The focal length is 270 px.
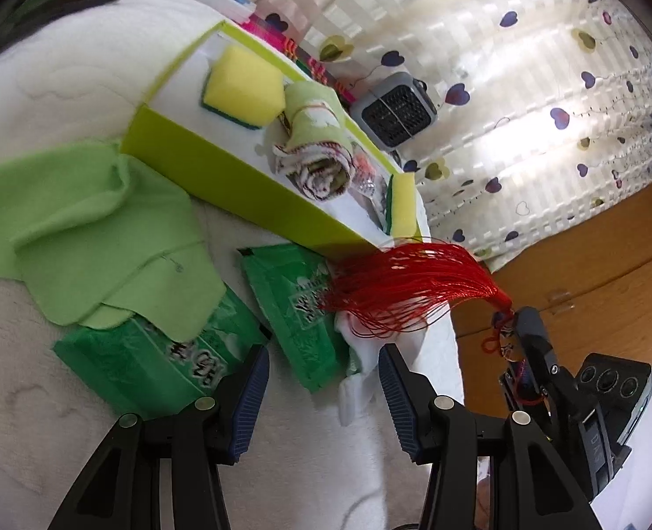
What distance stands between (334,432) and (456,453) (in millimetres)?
103

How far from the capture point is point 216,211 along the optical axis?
0.130m

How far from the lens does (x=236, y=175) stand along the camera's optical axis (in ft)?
0.354

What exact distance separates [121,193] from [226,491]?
0.413ft

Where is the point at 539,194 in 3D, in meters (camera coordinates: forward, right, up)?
(0.675, 0.709, 0.246)

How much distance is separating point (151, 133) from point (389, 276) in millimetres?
132

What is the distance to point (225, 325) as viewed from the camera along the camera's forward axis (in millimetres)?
106

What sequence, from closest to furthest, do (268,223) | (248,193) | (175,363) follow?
1. (175,363)
2. (248,193)
3. (268,223)

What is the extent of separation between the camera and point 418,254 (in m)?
0.144

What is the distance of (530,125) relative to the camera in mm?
483

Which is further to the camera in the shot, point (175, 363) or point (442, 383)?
point (442, 383)

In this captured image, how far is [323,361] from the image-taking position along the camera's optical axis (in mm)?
137

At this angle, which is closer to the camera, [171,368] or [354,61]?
[171,368]

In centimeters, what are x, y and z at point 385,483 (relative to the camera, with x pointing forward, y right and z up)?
(15.2, 4.6, -16.4)

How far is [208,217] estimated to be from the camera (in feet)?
0.411

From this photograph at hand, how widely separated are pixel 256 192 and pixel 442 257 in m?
0.102

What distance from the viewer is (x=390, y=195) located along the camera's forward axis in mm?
256

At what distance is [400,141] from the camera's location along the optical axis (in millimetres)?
429

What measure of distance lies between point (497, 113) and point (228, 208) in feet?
2.028

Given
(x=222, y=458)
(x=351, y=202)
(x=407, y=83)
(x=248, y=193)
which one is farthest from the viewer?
(x=407, y=83)

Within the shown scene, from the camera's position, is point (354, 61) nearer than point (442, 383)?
No

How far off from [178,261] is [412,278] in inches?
4.39

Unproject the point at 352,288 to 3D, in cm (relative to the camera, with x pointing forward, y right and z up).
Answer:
(15.4, 1.5, -1.3)
